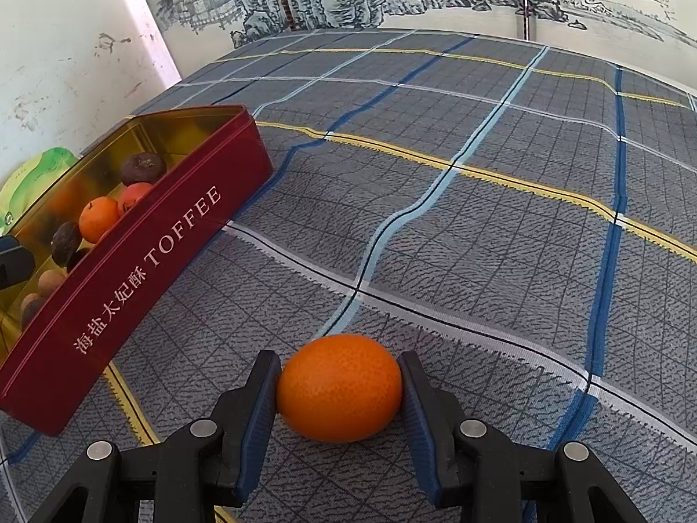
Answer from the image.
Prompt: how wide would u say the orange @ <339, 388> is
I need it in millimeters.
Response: 38 mm

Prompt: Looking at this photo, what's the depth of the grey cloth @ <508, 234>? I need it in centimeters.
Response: 15.9 cm

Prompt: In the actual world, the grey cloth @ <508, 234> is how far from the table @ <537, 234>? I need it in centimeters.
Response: 1.5 cm

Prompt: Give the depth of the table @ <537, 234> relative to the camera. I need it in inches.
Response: 6.0 in

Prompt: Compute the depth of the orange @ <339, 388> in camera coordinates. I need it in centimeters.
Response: 9.8 cm

